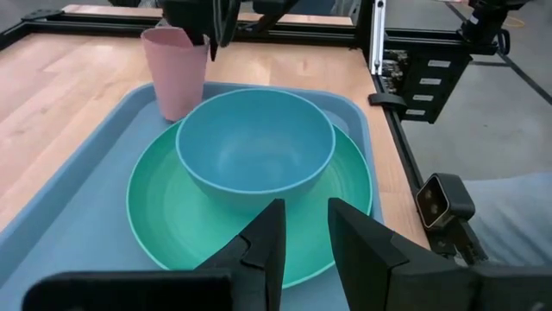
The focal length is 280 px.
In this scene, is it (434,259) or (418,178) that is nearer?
(434,259)

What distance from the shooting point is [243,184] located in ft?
1.04

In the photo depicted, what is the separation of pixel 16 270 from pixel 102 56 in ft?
1.44

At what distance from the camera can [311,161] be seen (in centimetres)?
30.6

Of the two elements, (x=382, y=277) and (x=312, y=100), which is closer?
(x=382, y=277)

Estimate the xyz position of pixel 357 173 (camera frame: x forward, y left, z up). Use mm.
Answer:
(317, -90, -17)

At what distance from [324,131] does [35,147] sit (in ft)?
1.25

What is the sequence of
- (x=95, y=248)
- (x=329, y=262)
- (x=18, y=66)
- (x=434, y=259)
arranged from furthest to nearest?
(x=18, y=66) → (x=95, y=248) → (x=329, y=262) → (x=434, y=259)

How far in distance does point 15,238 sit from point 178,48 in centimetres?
24.8

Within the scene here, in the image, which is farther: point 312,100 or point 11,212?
point 312,100

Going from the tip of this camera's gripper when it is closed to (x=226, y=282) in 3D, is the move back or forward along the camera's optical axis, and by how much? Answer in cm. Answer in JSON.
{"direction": "back", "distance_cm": 7.4}

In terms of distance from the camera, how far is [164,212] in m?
0.29

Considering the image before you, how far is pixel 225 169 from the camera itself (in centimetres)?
32.3

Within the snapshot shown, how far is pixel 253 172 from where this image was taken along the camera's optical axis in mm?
327

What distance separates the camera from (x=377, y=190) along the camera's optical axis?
1.013 ft

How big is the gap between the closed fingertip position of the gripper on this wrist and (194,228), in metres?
0.21

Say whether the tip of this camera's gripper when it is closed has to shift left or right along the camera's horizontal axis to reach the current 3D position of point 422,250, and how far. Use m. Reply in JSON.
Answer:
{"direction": "right", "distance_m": 0.024}

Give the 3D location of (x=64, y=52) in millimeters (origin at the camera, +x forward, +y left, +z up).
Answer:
(560, 434, 215)

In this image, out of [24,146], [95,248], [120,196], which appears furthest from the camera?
[24,146]

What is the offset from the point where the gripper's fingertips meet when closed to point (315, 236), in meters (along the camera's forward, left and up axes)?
(0.171, -0.027, -0.059)

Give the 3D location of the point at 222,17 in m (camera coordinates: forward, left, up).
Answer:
(0.306, 0.061, 0.155)

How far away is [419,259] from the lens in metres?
0.06

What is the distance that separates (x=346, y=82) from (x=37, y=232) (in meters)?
0.48

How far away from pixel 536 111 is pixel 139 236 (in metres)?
2.57

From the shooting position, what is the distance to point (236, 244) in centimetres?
6.9

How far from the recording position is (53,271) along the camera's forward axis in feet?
0.84

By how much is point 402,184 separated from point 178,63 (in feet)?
1.01
